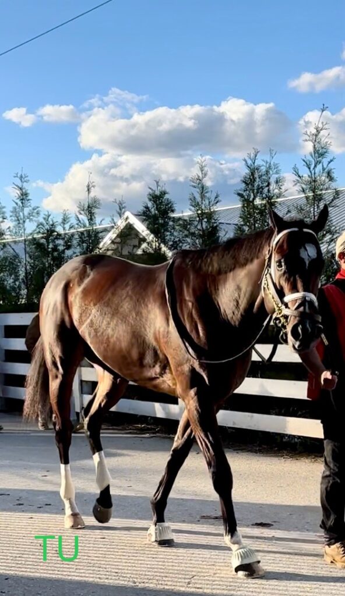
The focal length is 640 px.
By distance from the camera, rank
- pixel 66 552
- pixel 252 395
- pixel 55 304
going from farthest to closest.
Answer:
pixel 252 395
pixel 55 304
pixel 66 552

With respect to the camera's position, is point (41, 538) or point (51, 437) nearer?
point (41, 538)

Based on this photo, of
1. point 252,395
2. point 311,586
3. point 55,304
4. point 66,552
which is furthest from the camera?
point 252,395

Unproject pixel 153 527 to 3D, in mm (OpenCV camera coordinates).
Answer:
(-116, 1407, 3900)

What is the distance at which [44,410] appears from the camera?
5.07 metres

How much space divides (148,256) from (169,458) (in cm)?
454

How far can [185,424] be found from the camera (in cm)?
393

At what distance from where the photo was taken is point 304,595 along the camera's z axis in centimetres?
305

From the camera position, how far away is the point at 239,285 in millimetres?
3490

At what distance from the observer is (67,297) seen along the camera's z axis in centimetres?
457

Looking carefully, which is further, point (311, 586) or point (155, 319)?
point (155, 319)

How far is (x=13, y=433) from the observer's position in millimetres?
8195

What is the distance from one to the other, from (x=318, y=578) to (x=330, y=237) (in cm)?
491

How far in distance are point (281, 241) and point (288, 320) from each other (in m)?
0.40

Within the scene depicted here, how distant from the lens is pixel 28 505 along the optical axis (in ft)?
15.6

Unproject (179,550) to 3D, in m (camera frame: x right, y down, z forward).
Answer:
(0.04, 1.49, 3.75)

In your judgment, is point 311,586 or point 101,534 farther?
point 101,534

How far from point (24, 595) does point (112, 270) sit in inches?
84.1

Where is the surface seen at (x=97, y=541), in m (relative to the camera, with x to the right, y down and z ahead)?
(-0.46, 1.51, 3.95)

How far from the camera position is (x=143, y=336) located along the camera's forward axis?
12.9 feet

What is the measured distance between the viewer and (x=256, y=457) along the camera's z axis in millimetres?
6391

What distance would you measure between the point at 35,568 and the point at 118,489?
5.84 ft

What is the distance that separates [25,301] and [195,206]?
3634mm
